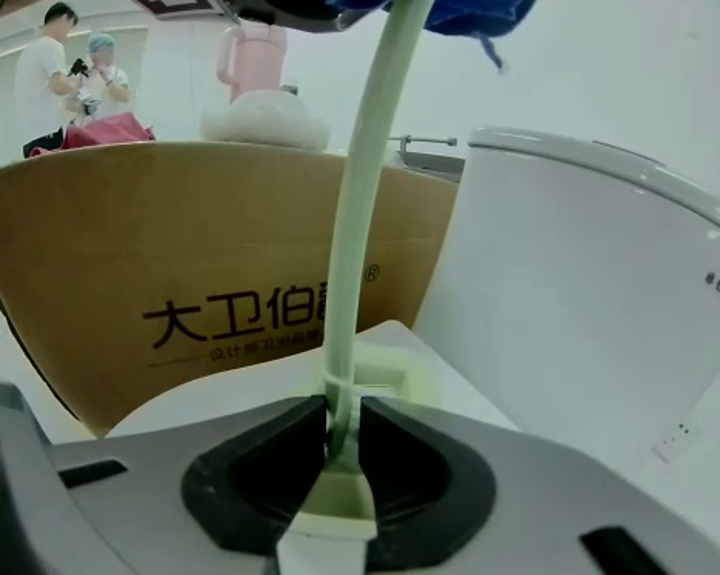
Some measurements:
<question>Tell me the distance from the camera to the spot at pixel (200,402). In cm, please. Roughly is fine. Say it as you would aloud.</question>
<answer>nineteen centimetres</answer>
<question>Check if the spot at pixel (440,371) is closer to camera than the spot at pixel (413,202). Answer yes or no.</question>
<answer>yes</answer>
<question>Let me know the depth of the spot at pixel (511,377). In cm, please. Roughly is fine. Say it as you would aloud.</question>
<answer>twenty-five centimetres</answer>
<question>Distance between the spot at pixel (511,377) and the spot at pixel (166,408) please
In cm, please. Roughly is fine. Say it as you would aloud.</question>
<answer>thirty-nine centimetres</answer>
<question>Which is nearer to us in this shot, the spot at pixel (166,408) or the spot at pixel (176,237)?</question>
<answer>the spot at pixel (166,408)</answer>
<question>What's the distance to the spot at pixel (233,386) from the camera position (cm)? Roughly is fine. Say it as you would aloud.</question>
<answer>twenty-two centimetres</answer>
